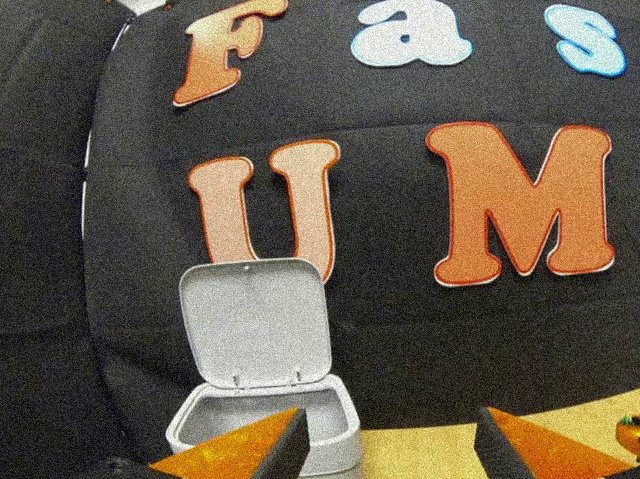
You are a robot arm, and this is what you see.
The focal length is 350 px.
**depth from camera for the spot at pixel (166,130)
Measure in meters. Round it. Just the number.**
0.75

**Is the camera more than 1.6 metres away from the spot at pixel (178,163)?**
No.

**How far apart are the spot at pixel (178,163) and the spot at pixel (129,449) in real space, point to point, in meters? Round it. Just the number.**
0.83

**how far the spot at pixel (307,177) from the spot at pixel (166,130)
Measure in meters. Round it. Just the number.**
0.41

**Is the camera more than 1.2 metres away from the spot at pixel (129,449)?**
No.

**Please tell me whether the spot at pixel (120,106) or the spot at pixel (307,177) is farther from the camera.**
spot at pixel (120,106)

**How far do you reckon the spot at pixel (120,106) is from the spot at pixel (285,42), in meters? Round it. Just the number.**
0.47

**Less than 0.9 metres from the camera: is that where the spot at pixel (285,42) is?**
Yes.

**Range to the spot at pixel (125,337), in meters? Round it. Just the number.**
0.72

